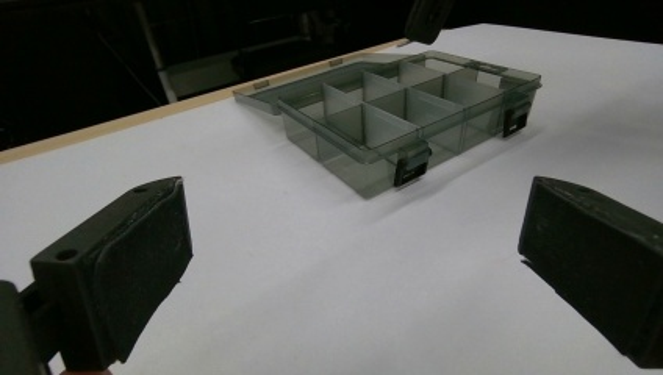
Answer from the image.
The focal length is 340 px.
pixel (499, 127) vs pixel (233, 283) closest: pixel (233, 283)
pixel (404, 278) vs pixel (139, 46) closest: pixel (404, 278)
pixel (357, 252) vs pixel (447, 167) closest: pixel (357, 252)
pixel (594, 103) camera depth: 33.6 centimetres
